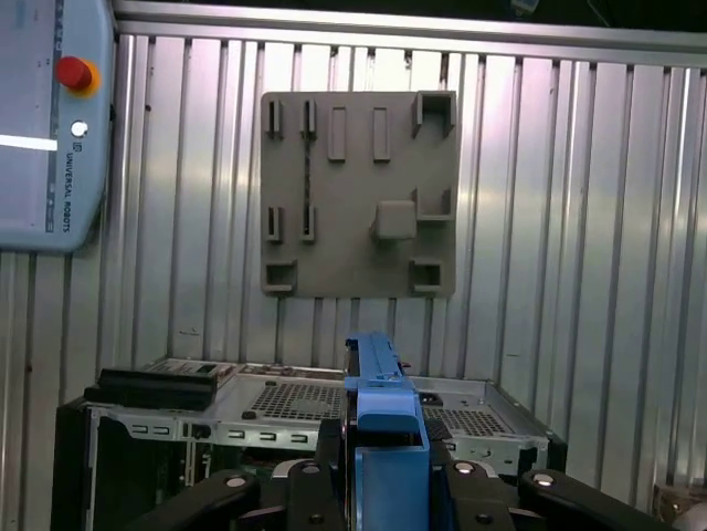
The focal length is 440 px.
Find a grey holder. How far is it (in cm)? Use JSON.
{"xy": [359, 179], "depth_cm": 46.3}
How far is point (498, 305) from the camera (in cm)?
47.3
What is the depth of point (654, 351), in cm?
47.2
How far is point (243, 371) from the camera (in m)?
0.44
